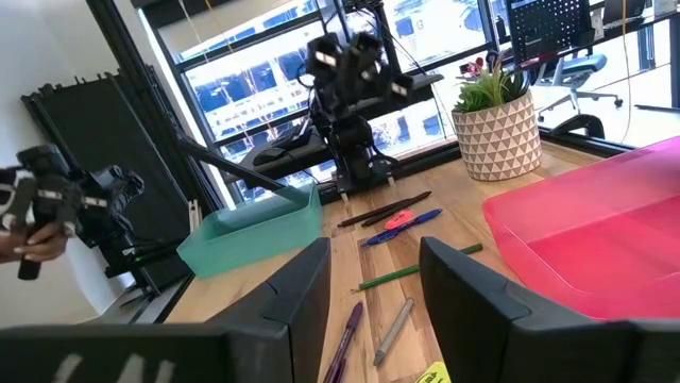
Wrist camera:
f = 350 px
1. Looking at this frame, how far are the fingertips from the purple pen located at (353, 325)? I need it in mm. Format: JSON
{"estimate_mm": 289}
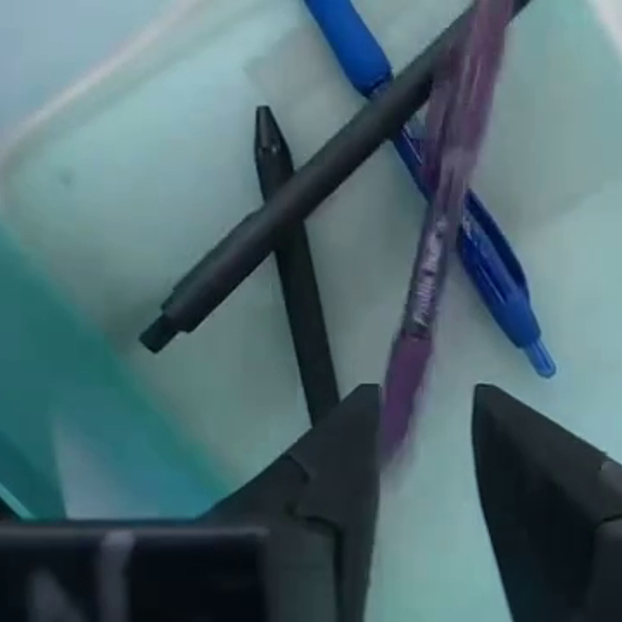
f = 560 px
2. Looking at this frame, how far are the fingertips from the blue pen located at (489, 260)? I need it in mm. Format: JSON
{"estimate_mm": 67}
